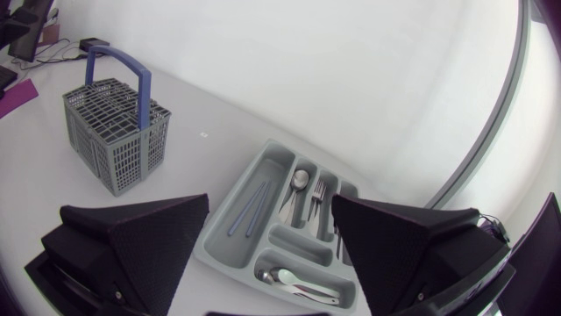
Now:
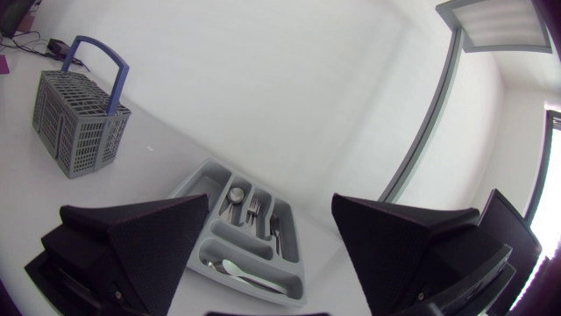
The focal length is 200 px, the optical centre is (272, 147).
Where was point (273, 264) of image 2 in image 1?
[329, 271]
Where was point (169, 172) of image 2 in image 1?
[227, 161]
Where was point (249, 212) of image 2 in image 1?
[313, 199]
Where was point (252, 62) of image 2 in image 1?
[309, 24]
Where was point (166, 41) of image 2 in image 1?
[207, 13]
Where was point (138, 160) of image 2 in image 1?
[192, 152]
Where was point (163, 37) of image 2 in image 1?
[203, 9]
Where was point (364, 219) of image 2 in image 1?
on the gripper
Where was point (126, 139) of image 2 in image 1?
[177, 129]
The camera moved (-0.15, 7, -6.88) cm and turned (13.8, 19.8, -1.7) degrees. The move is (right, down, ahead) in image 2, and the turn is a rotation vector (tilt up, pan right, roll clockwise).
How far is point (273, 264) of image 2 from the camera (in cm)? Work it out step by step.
Same point in image 1: (329, 271)
Lens distortion: too large to triangulate
Depth ≈ 30.3 cm
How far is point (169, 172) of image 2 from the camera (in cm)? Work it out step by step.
Same point in image 1: (227, 161)
Lens distortion: too large to triangulate
Depth ≈ 46.0 cm
